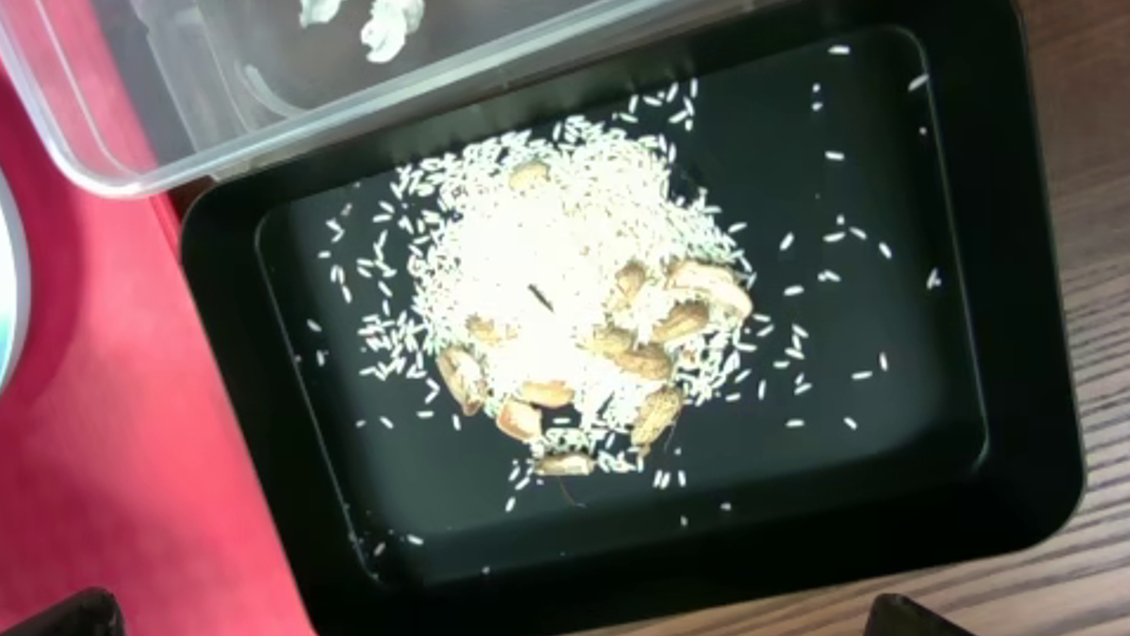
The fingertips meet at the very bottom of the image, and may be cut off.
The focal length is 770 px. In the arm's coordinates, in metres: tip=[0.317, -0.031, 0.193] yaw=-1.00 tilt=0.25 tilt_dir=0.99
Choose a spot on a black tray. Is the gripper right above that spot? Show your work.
Black tray: pixel (1020, 280)
Going straight down, the gripper lands at: (549, 338)
Error right in the image ≈ 0.149 m
Error up in the image ≈ 0.027 m
Image right, in the arm's axes = (cos(yaw), sin(yaw)) = (cos(-1.00), sin(-1.00)) = (0.540, -0.841)
Image up, in the arm's axes = (-sin(yaw), cos(yaw)) = (0.841, 0.540)
Move = error right · image right + error up · image up = 0.149 · (0.540, -0.841) + 0.027 · (0.841, 0.540) = (0.103, -0.111) m
Goal = tip + move = (0.317, -0.031) + (0.103, -0.111) = (0.420, -0.142) m
Distance to move = √(0.103² + (-0.111)²) = 0.151 m
Lined up (within 0.02 m)? 0.151 ≥ 0.02, so no
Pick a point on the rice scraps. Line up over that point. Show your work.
Rice scraps: pixel (547, 306)
Going straight down, the gripper lands at: (549, 338)
Error right in the image ≈ -0.001 m
Error up in the image ≈ 0.011 m
Image right, in the arm's axes = (cos(yaw), sin(yaw)) = (cos(-1.00), sin(-1.00)) = (0.540, -0.841)
Image up, in the arm's axes = (-sin(yaw), cos(yaw)) = (0.841, 0.540)
Move = error right · image right + error up · image up = -0.001 · (0.540, -0.841) + 0.011 · (0.841, 0.540) = (0.009, 0.007) m
Goal = tip + move = (0.317, -0.031) + (0.009, 0.007) = (0.326, -0.024) m
Distance to move = √(0.009² + 0.007²) = 0.011 m
Lined up to begin with (within 0.02 m)? 0.011 < 0.02, so yes
